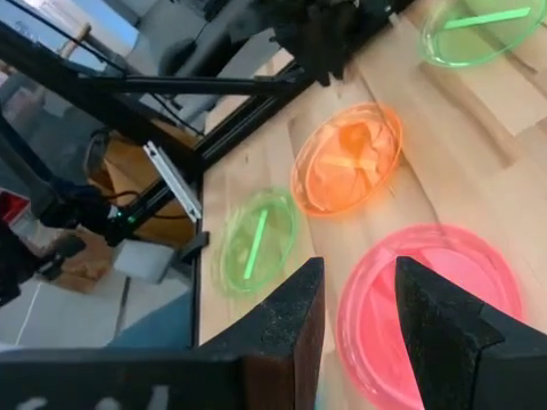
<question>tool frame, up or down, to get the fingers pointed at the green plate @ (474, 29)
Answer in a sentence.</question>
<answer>For pointing at the green plate @ (474, 29), the required vertical shift in the gripper's frame is up.</answer>
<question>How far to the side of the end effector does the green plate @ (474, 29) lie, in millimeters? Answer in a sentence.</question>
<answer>With respect to the gripper tips, the lateral displacement of the green plate @ (474, 29) is 159mm to the right.</answer>
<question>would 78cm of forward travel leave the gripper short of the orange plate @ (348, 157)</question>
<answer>no</answer>
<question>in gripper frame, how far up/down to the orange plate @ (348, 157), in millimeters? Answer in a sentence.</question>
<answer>The TCP, moving up or down in the end effector's frame to center on the orange plate @ (348, 157), needs to go 45mm down.</answer>
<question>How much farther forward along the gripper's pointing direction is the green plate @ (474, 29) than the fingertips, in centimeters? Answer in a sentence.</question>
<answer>In the gripper's forward direction, the gap from the tips to the green plate @ (474, 29) measures 38cm.</answer>
